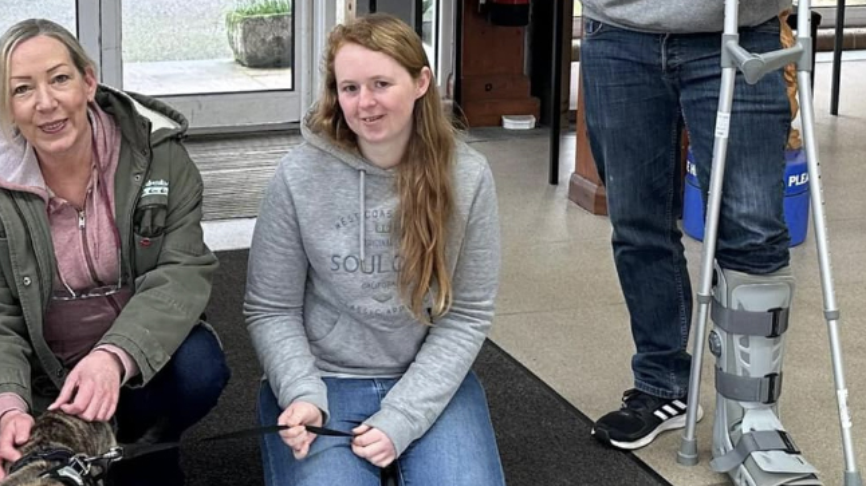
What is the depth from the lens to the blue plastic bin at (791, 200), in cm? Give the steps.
Edge pixels: (683, 198), (810, 198)
Physical span across the view ~ 37.3 cm
Span in pixels = 810 - 683 = 127 px
Focal length ~ 1470 px
Distance from the camera = focal length * physical span / span in pixels = 1470 * 37.3 / 127 = 431.7 cm
